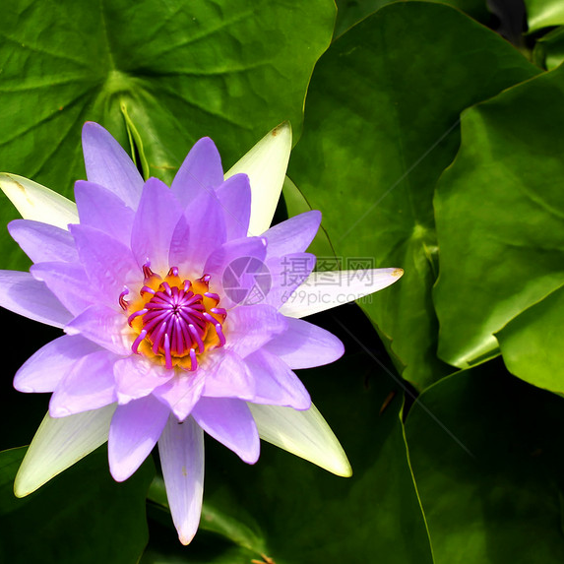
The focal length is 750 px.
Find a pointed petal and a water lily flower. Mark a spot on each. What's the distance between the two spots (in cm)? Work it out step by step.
Pointed petal: at (183, 473), depth ~ 19.8 cm
Water lily flower: at (169, 315), depth ~ 19.7 cm
Offset across the image ~ 4.2 cm
Depth offset = 19.8 - 19.7 = 0.1 cm
Straight-line distance = sqrt(offset across the image**2 + depth offset**2) = sqrt(4.2**2 + 0.1**2) = 4.2 cm
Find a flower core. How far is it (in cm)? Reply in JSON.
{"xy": [174, 318], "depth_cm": 19.7}
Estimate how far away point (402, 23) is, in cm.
24.0
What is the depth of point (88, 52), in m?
0.234
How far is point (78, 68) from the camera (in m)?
0.234
